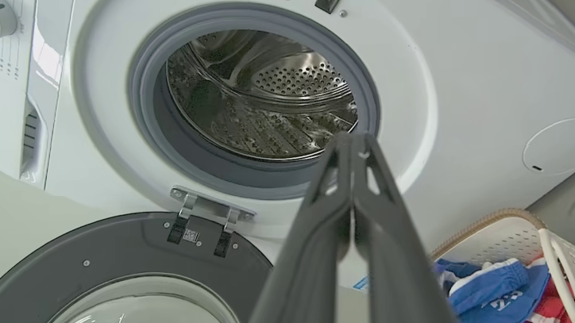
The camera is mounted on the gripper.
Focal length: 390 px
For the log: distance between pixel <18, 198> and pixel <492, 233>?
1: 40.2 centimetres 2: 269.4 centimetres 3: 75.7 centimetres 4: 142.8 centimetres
4: 142.8 centimetres
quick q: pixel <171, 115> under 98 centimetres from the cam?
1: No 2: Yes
2: Yes
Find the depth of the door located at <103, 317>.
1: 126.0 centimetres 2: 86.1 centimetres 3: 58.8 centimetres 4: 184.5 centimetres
3: 58.8 centimetres
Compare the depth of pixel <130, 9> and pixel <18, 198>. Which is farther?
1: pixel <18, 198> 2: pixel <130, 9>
1: pixel <18, 198>
